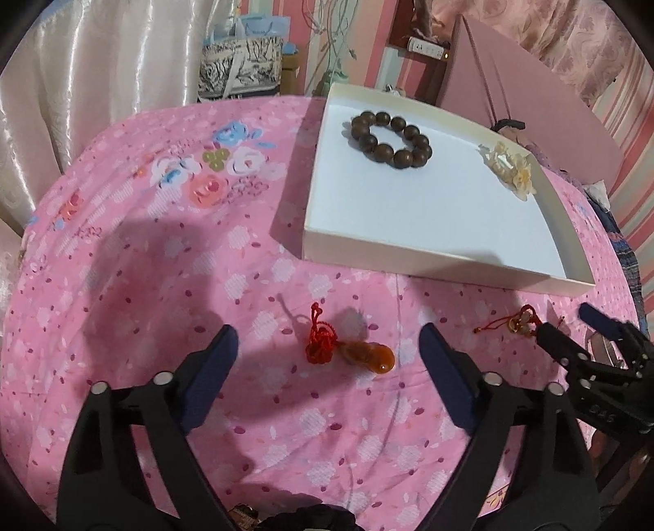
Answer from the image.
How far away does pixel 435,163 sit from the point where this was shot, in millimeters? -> 245 millimeters
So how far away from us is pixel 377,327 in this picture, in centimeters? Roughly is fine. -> 15 centimeters
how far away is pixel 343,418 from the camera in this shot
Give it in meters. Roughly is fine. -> 0.12 meters
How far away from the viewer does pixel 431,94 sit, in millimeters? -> 823 millimeters
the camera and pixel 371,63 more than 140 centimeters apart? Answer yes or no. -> no
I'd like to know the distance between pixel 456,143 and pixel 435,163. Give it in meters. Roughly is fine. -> 0.09 meters
